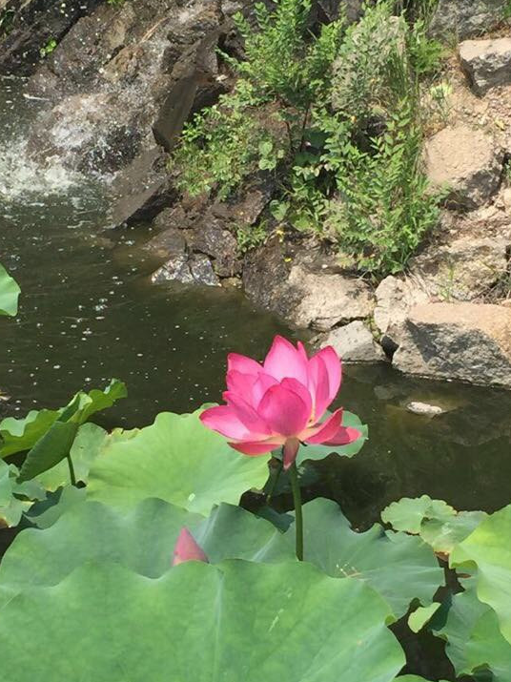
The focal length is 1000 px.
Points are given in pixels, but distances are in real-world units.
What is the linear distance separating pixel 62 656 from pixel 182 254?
4.55 metres

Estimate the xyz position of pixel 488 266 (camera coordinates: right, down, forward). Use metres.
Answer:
(1.10, -0.35, 4.69)

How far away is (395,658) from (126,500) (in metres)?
1.08

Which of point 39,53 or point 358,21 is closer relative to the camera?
point 358,21

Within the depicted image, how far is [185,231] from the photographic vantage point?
5675mm

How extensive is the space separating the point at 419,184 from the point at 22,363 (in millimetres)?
2067

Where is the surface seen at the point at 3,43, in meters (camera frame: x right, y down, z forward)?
(-2.16, -2.55, 8.58)

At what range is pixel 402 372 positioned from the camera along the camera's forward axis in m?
4.40

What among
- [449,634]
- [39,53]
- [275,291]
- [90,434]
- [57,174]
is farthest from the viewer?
[39,53]

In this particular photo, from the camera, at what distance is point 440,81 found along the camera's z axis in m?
5.37

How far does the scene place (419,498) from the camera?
10.8 ft

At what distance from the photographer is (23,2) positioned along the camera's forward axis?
867 centimetres

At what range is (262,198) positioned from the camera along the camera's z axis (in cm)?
549

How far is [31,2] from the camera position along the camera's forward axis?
335 inches

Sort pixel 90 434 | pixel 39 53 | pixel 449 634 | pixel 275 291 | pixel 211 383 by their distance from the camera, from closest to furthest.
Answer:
pixel 449 634
pixel 90 434
pixel 211 383
pixel 275 291
pixel 39 53

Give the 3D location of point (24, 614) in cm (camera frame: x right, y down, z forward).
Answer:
(-24, 28, 103)

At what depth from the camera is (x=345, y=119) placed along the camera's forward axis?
531 centimetres

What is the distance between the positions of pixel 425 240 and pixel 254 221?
1.01 meters

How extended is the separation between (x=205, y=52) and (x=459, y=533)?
4401 millimetres

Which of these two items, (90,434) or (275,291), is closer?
(90,434)

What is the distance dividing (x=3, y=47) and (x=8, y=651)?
8261 millimetres

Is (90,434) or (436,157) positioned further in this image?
(436,157)

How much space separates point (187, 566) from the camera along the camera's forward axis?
1.06 meters
